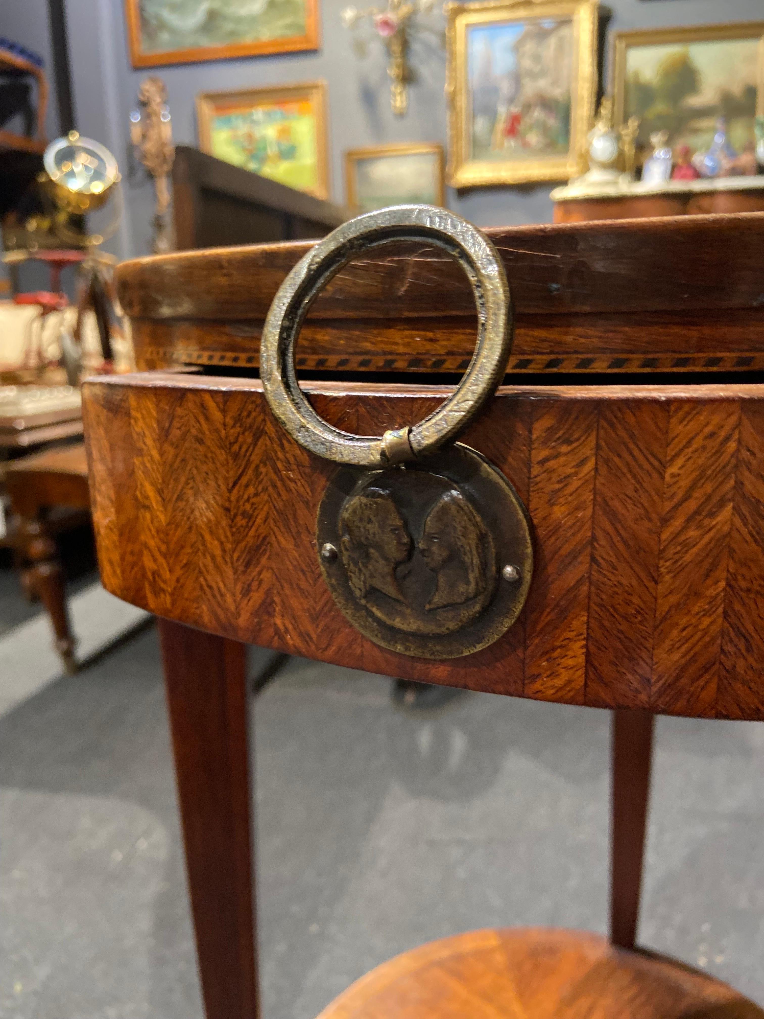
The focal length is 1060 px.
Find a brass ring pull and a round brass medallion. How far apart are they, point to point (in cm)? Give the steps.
Brass ring pull: pixel (325, 270), depth ≈ 24.0 cm
Round brass medallion: pixel (426, 553), depth ≈ 23.8 cm
Gap in the image plane ≈ 6.8 cm
Depth gap = 24.0 - 23.8 = 0.2 cm
Total distance = √(gap in the image plane² + depth gap²) = √(6.8² + 0.2²) = 6.8 cm
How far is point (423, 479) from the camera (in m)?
0.236
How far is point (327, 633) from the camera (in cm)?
26.0
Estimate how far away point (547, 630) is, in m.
0.238
